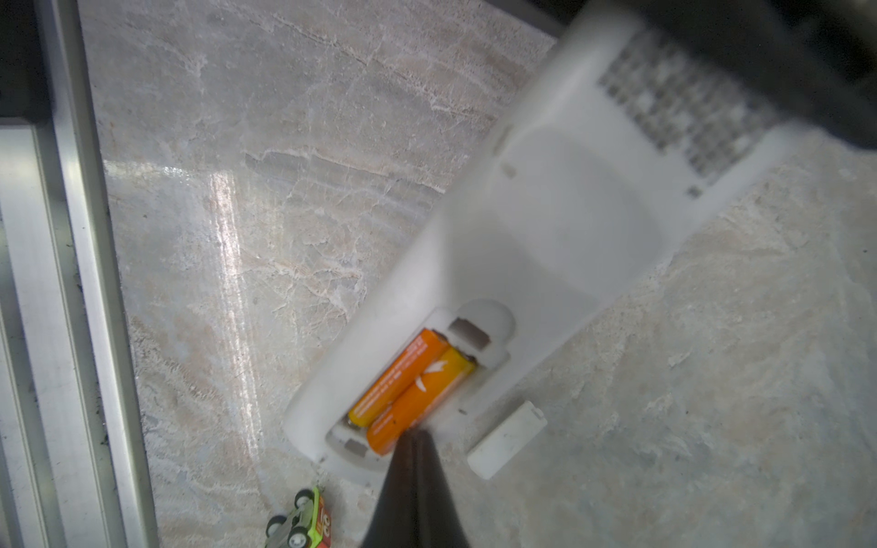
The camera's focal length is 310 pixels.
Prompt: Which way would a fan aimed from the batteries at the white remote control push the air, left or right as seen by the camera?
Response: right

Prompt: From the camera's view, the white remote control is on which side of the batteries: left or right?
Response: right

